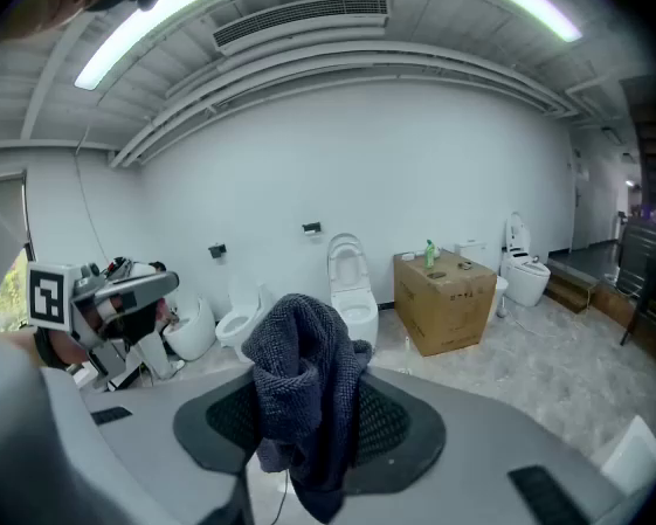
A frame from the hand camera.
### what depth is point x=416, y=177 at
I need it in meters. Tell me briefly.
From where the picture was taken, point x=416, y=177 is about 1.604 meters away.

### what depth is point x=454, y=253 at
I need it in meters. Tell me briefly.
From where the picture was taken, point x=454, y=253 is about 1.633 meters away.

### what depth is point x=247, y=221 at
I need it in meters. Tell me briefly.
From where the picture was taken, point x=247, y=221 is about 1.740 meters away.

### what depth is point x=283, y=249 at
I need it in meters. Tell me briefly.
From where the picture was taken, point x=283, y=249 is about 1.823 meters away.

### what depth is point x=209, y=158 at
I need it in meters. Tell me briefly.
From where the picture was taken, point x=209, y=158 is about 1.534 meters away.

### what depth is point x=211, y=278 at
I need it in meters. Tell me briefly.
From where the picture was taken, point x=211, y=278 is about 1.918 meters away.

